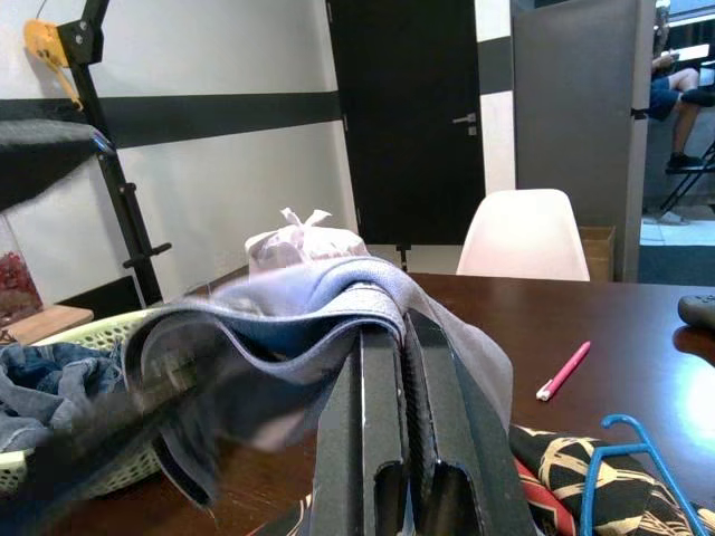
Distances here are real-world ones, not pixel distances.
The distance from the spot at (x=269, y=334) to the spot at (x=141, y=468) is 41 centimeters.
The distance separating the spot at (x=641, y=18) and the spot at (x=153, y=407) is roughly 206 centimeters.
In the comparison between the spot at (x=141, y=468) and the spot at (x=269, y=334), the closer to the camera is the spot at (x=269, y=334).
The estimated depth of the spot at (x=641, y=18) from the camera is 163 centimeters.
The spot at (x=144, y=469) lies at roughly 43 centimeters from the camera.
